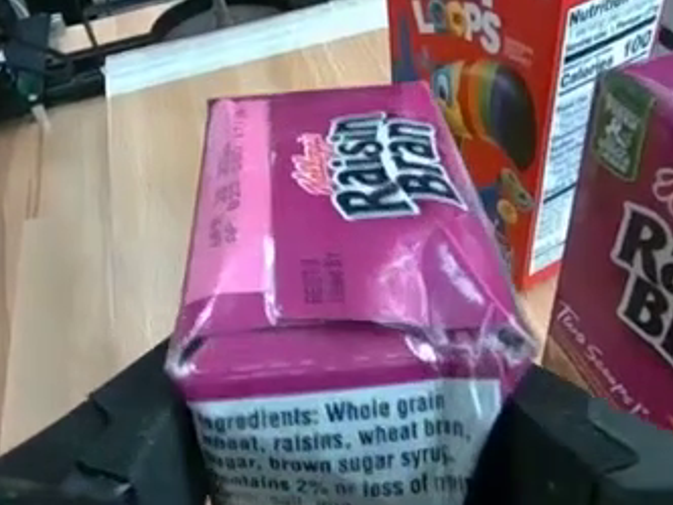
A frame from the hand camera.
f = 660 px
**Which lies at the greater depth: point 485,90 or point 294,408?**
Point 485,90.

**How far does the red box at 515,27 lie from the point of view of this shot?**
It's roughly 180 mm from the lens.

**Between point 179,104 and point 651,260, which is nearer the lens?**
Should be point 651,260.

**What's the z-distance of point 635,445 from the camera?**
Maybe 68 mm.

